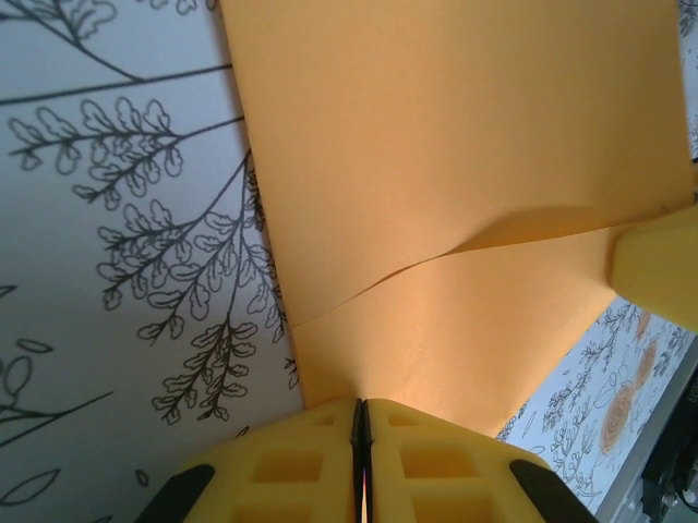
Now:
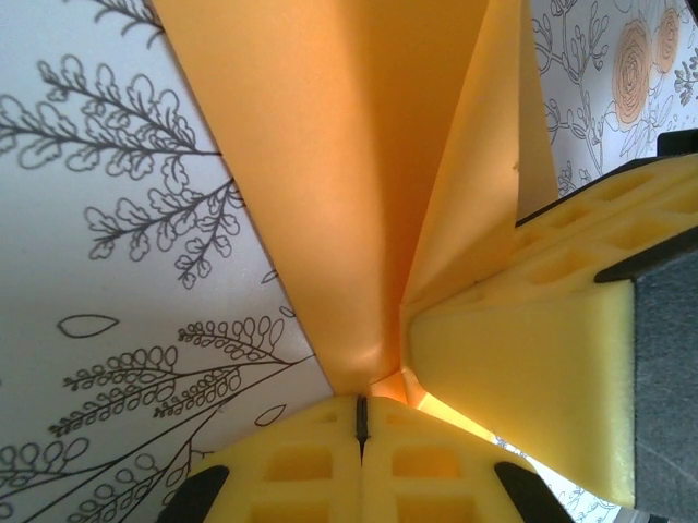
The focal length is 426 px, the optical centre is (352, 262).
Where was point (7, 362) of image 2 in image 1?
out of view
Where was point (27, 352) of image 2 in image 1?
out of view
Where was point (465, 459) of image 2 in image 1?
on the gripper
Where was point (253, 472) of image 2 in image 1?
on the gripper
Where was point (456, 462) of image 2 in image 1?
on the gripper
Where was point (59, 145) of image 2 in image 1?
out of view
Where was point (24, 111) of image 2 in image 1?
out of view
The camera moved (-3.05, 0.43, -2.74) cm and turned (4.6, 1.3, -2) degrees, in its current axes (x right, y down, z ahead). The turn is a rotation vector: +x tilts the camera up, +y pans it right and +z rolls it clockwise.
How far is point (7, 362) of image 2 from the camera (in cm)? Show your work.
Match in image 1: out of view, so can't triangulate
Estimated depth ≈ 5.3 cm
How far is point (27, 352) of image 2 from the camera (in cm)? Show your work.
Match in image 1: out of view, so can't triangulate
Estimated depth ≈ 5.5 cm
